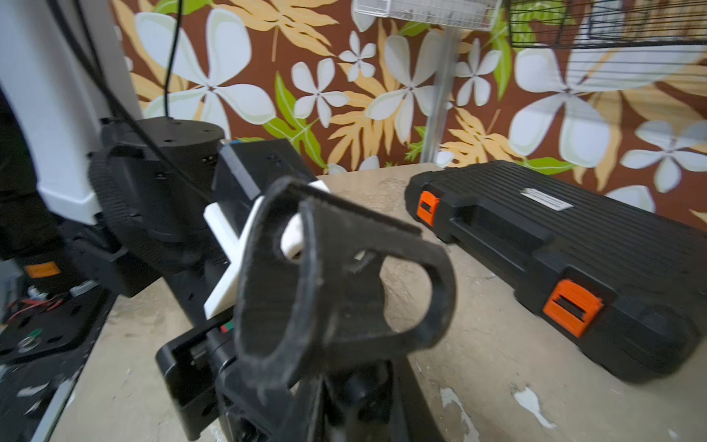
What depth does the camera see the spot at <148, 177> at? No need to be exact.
Around 0.14 m.
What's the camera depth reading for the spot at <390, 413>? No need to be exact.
0.06 m.
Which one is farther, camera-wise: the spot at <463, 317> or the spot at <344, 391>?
The spot at <463, 317> lies farther out.
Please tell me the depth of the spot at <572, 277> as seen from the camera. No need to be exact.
0.26 m.
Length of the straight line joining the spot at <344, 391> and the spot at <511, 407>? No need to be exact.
Somewhere around 0.24 m.
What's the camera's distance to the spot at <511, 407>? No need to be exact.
I'd estimate 0.22 m.
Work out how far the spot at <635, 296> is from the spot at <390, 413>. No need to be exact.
roughly 0.30 m
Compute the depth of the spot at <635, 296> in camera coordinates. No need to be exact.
Depth: 0.23 m.
